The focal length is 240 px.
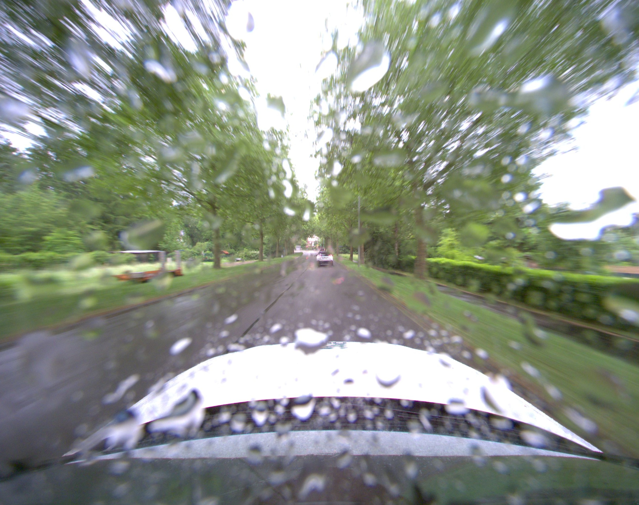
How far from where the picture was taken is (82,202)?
35861 millimetres

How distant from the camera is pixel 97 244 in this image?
38282 millimetres

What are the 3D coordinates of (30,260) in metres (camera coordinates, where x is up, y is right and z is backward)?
(-0.87, -26.76, -21.83)

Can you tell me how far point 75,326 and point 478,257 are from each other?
2402cm

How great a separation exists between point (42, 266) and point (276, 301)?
29.9m

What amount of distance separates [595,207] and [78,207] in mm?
55684

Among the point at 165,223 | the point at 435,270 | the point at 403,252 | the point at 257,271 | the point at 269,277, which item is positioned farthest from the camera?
the point at 165,223

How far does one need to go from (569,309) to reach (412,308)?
934 cm

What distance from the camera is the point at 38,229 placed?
1164 inches

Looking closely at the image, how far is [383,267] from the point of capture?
38.3m

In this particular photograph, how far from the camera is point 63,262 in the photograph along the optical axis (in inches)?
959

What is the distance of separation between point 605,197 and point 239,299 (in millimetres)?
23374

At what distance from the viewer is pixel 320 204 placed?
27.0m

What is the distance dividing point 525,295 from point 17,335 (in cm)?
1824

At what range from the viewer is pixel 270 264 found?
24.8 metres

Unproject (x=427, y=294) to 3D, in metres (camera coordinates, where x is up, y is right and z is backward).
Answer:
(-1.31, 3.15, -7.28)

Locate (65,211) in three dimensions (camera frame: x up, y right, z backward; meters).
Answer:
(5.37, -35.14, -32.58)

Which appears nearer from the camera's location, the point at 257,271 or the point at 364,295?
the point at 364,295

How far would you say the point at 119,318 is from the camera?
234 inches

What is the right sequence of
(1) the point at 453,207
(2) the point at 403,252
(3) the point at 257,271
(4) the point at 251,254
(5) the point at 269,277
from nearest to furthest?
(1) the point at 453,207 < (5) the point at 269,277 < (3) the point at 257,271 < (2) the point at 403,252 < (4) the point at 251,254

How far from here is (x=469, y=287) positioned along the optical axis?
57.1ft

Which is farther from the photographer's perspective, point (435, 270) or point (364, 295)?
point (435, 270)
